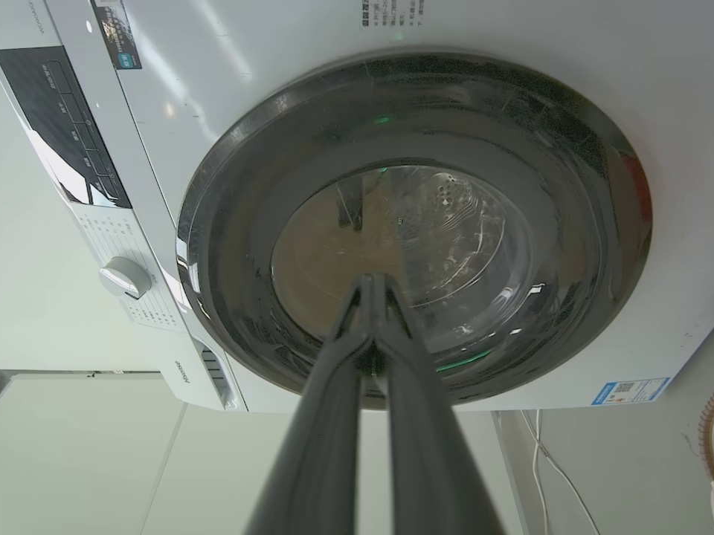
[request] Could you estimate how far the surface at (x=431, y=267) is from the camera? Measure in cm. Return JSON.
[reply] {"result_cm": 48.0}
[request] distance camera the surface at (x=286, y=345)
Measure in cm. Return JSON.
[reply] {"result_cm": 49.5}
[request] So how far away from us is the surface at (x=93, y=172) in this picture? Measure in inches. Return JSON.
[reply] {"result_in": 15.4}
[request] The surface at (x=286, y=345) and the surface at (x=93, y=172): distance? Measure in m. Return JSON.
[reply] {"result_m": 0.295}
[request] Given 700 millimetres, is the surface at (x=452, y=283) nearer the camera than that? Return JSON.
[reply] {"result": true}
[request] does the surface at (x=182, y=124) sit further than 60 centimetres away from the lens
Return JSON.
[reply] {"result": false}
